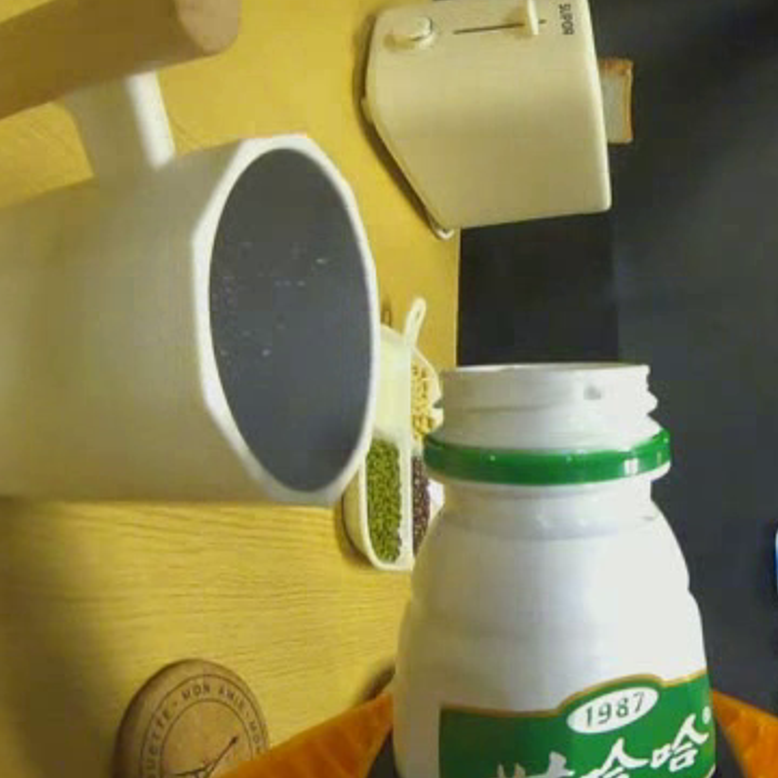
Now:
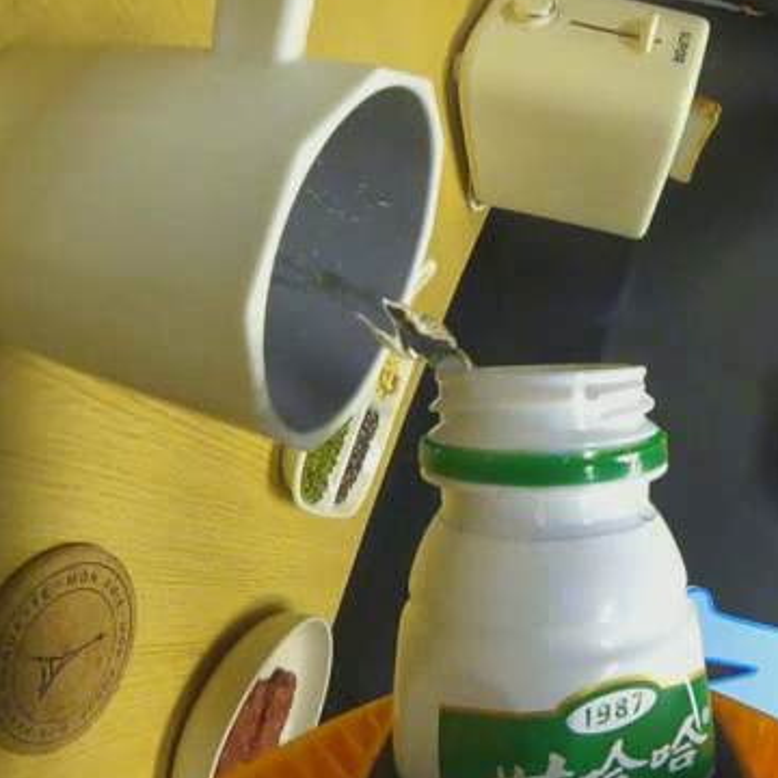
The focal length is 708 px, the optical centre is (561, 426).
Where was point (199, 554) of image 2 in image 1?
[303, 640]
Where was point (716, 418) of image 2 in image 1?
[748, 351]
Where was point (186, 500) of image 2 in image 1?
[270, 594]
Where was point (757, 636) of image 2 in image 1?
out of view
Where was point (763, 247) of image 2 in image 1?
[729, 178]
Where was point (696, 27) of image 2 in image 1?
out of view
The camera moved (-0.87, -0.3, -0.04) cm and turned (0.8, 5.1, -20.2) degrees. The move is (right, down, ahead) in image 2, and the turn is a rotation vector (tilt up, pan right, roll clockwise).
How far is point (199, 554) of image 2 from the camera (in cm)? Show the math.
Same point in image 1: (303, 640)
Lens distortion: too large to triangulate
Depth ~ 26.4 cm
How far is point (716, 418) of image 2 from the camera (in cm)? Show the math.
Same point in image 1: (748, 351)
Lens distortion: too large to triangulate
Depth ~ 74.0 cm
